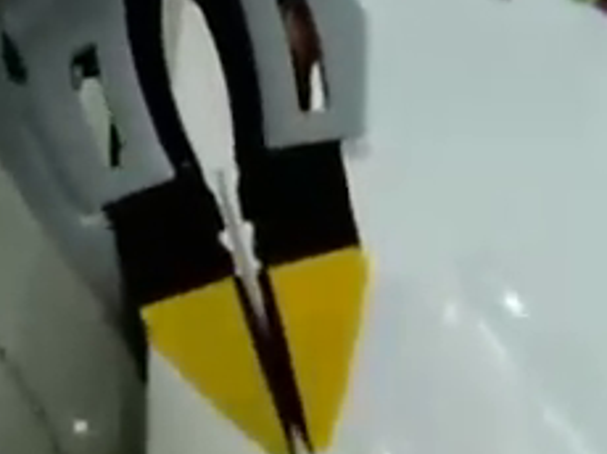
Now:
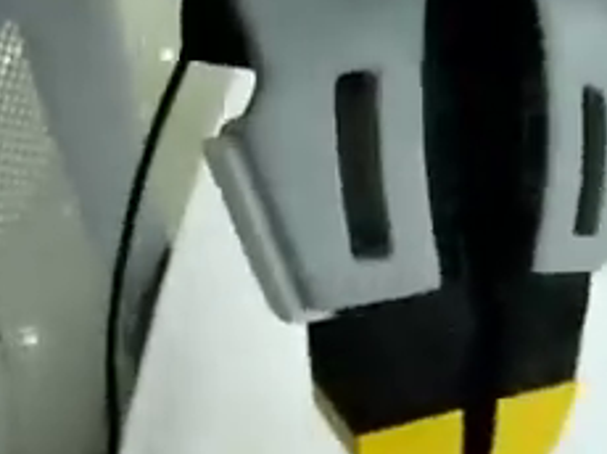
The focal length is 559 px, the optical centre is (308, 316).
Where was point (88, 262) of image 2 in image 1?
[74, 284]
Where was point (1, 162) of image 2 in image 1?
out of view
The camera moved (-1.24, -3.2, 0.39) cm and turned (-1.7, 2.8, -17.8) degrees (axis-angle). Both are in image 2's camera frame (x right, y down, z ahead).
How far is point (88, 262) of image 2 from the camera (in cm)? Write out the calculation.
In image 1: (74, 284)
Lens distortion: too large to triangulate
Depth ~ 23.1 cm
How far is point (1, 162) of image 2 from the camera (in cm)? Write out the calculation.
In image 1: out of view, so can't triangulate
Depth ~ 16.8 cm
